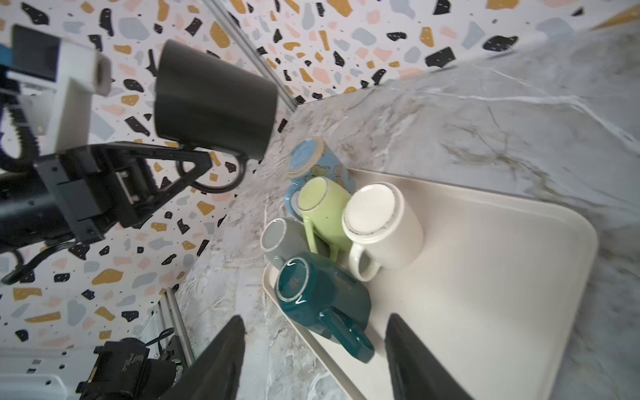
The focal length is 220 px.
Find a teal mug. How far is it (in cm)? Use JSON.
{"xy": [323, 299], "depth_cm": 23.6}
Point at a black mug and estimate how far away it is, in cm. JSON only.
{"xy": [214, 109], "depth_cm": 19.4}
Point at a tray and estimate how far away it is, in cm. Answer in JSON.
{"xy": [485, 296], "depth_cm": 22.9}
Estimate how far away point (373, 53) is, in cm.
53.8
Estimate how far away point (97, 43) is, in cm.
53.9
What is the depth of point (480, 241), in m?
0.256
